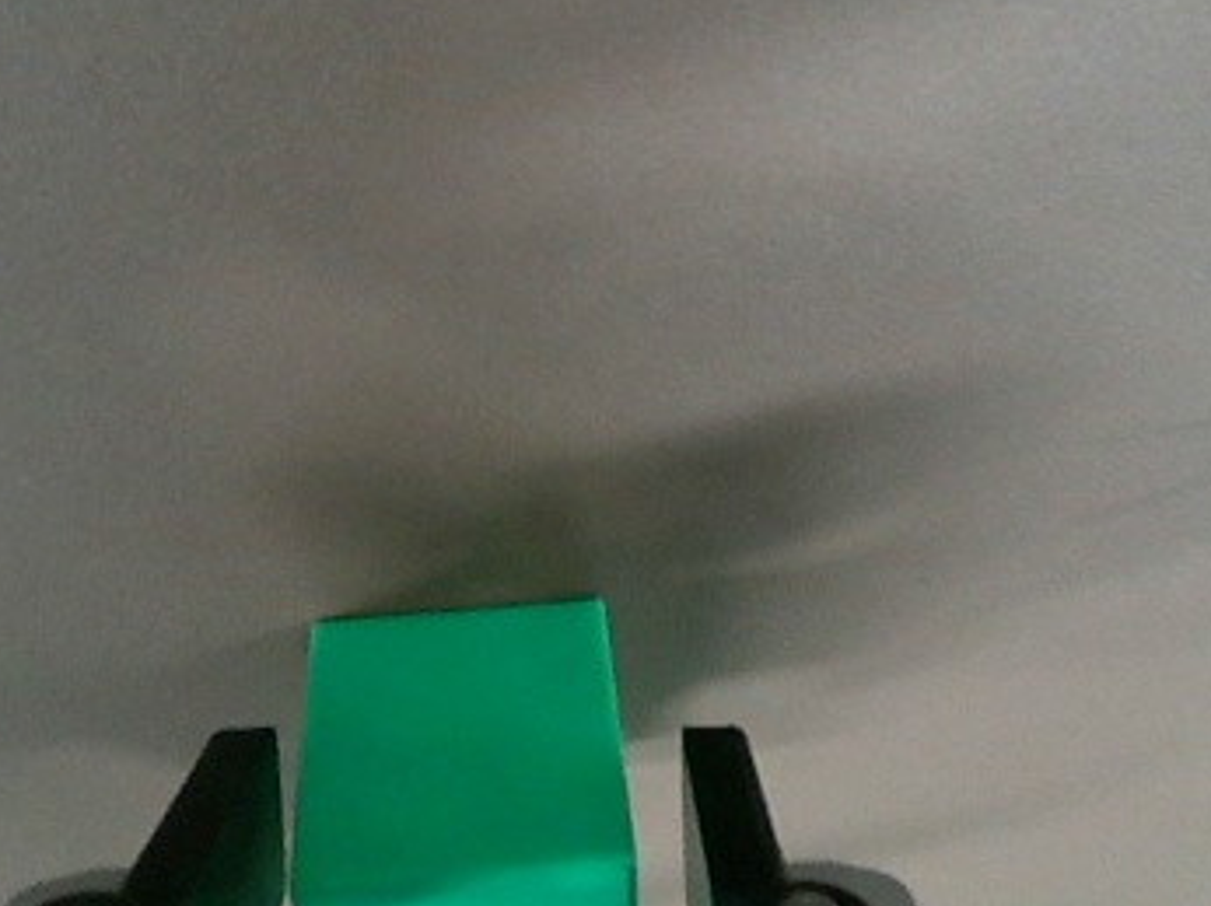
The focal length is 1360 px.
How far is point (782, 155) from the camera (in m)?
0.130
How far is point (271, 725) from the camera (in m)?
0.159
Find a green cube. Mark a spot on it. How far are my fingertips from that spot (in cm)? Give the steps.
Where the fingertips would meet: pixel (479, 792), depth ≈ 16.4 cm
Green cube: pixel (467, 816), depth ≈ 14.1 cm
Ahead = object depth − fingertip depth = 14.1 − 16.4 = -2.3 cm
Right of the fingertips ≈ 0.0 cm
Down from the fingertips ≈ -0.6 cm
Distance = √(ahead² + right² + down²) = √((-2.3)² + 0.0² + (-0.6)²) = 2.4 cm
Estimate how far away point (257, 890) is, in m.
0.146
